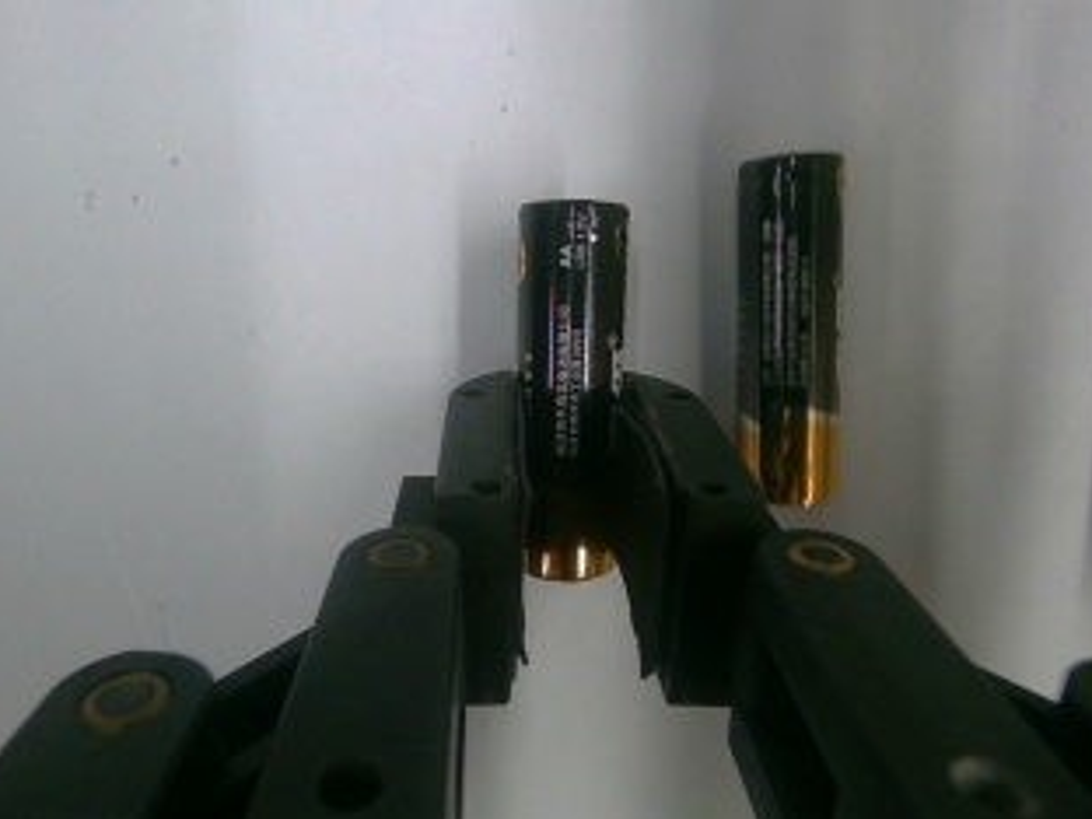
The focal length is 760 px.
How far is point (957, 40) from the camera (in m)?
0.112
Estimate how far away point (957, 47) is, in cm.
11.2
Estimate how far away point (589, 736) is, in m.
0.129
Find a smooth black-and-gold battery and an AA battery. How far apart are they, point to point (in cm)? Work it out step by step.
Smooth black-and-gold battery: at (789, 183), depth: about 10.1 cm
AA battery: at (572, 232), depth: about 8.5 cm
Gap in the image plane: about 3.2 cm
Depth gap = 10.1 - 8.5 = 1.6 cm
Distance = sqrt(gap in the image plane^2 + depth gap^2) = sqrt(3.2^2 + 1.6^2) = 3.6 cm
